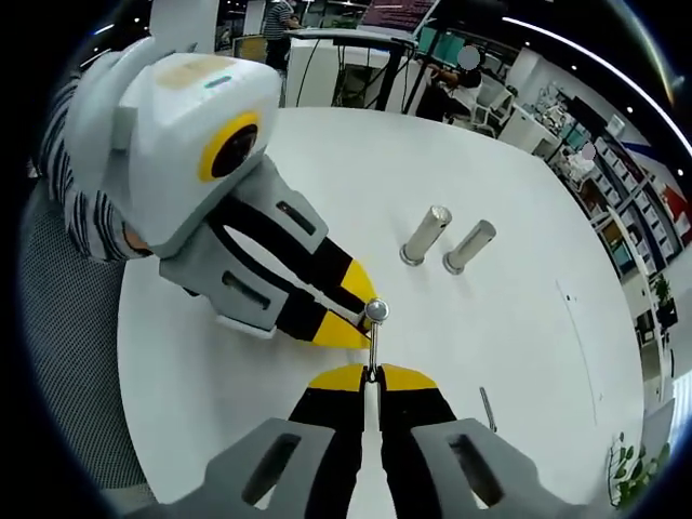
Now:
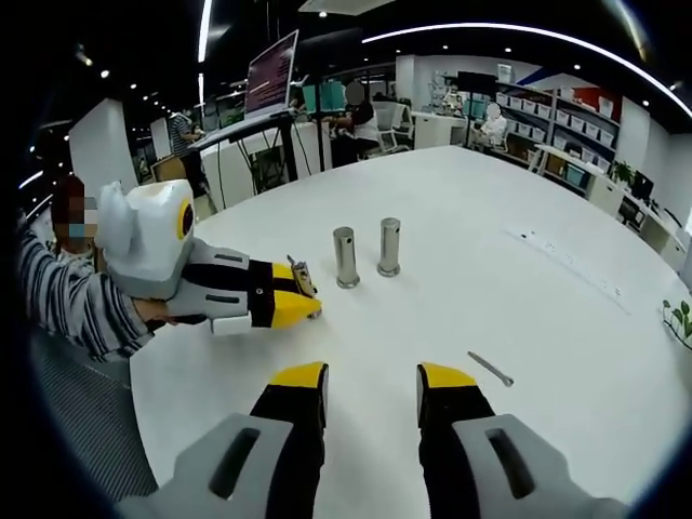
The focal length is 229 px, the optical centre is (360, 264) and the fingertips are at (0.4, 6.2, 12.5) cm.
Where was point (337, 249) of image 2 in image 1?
[425, 224]
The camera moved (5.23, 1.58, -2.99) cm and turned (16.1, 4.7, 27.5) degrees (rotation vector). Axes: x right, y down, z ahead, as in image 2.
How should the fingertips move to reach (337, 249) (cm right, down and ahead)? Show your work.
Match in image 1: (425, 224)
Lens distortion: small
Without the rotation = (425, 224) rotated by (-16.1, -4.7, -27.5) degrees = (395, 266)
Shift in x = 395 - 337 = 58 px
Pixels from centre = 395 - 360 = 35 px
Depth = (focal length * move right - pixels from centre * move ahead) / shift = (229 * 5.23 - 35 * (-2.99)) / 58 = (1197.67 - (-104.65)) / 58 = 1302.32 / 58 = 22.5 cm
Right of the camera = (x - centre x) * depth / focal length = (337 - 360) * 22.5 / 229 = -2.3 cm
Down from the camera = (y - centre y) * depth / focal length = (249 - 264) * 22.5 / 229 = -1.5 cm
Offset = (right, down, depth) - fingertips = (-2.3, -1.5, 22.5) - (0.4, 6.2, 12.5) = (-2.7, -7.7, 10.0) cm
Would closing now pinch that exact spot? no
